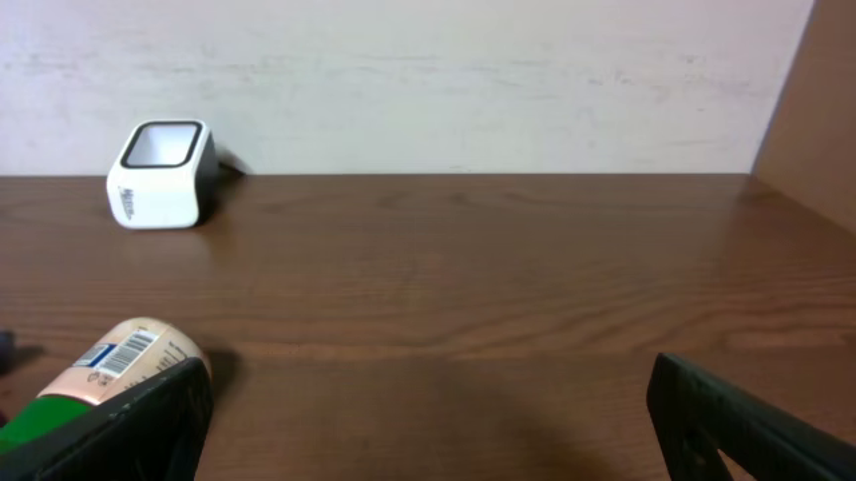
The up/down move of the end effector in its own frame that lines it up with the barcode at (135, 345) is 0.078 m down.
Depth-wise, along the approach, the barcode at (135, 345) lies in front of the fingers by 0.115 m.
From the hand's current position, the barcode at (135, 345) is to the left.
